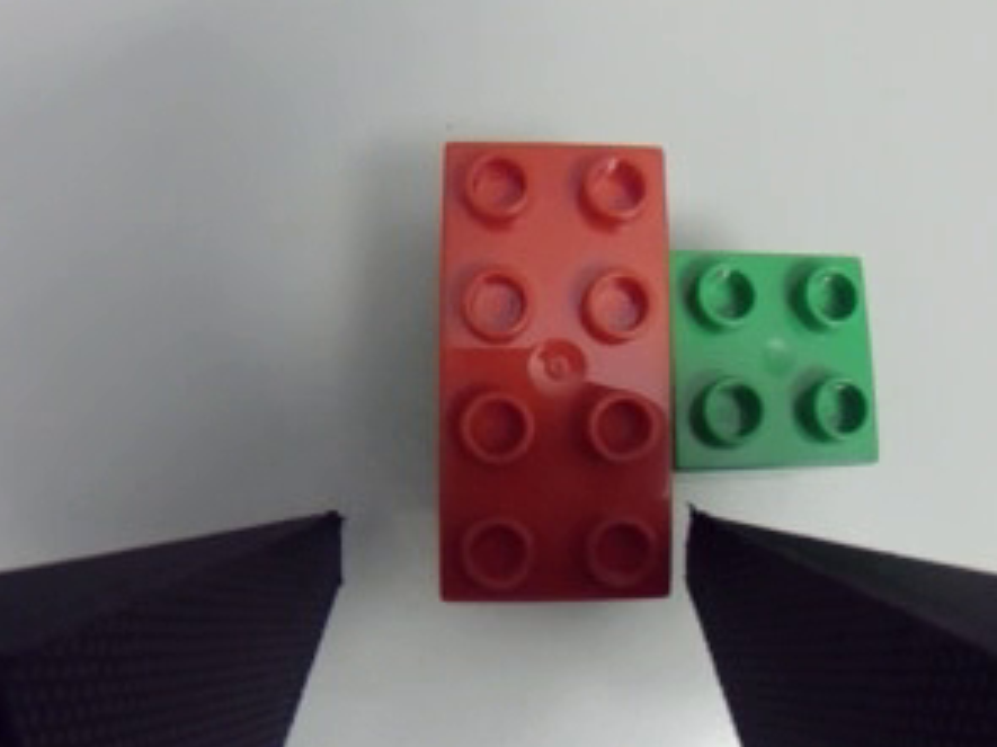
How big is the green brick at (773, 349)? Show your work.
Physical size ≈ 3.0 cm
Opposite edges: (772, 256), (776, 469)
Apparent size = sqrt((776 - 772)^2 + (469 - 256)^2) = 213 px
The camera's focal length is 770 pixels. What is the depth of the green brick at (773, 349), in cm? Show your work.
Depth = focal length * physical size / apparent size = 770 * 3.0 / 213 = 10.8 cm
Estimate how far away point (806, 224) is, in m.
0.151
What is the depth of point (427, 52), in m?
0.157
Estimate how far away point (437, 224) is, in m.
0.148
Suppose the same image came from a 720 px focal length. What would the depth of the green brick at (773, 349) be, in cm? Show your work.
Depth = focal length * physical size / apparent size = 720 * 3.0 / 213 = 10.1 cm
